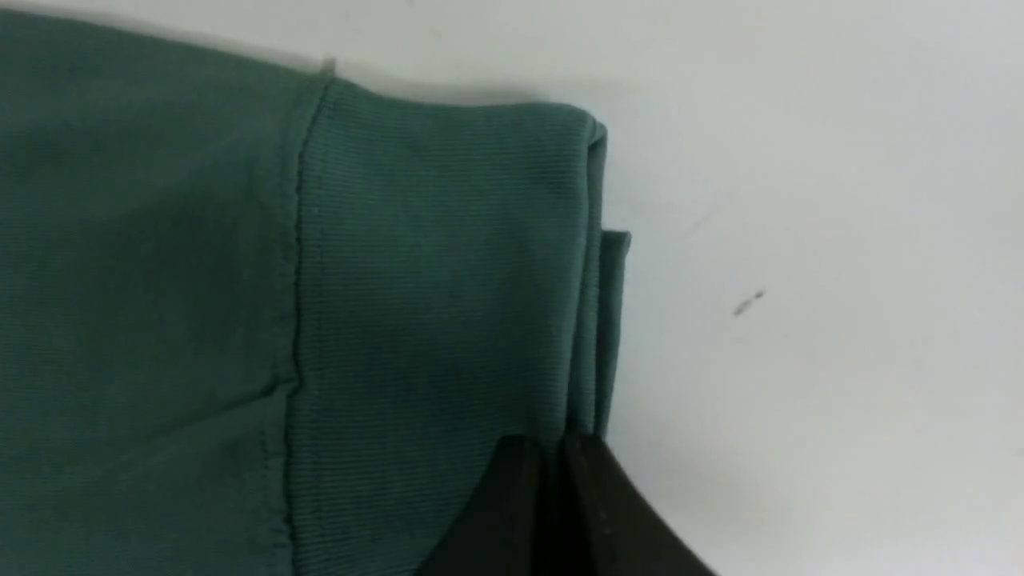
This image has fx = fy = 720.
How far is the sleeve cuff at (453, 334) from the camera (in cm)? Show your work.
True size ~ 5.1 cm
Endpoints: (300, 326), (596, 342)
Size in the image = sqrt((596 - 300)**2 + (342 - 326)**2) = 296 px
Distance = focal length * true size / size in the image = 720 * 5.1 / 296 = 12.4 cm
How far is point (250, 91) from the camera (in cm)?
13.4
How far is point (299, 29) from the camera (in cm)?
14.4
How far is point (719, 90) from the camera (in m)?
0.130
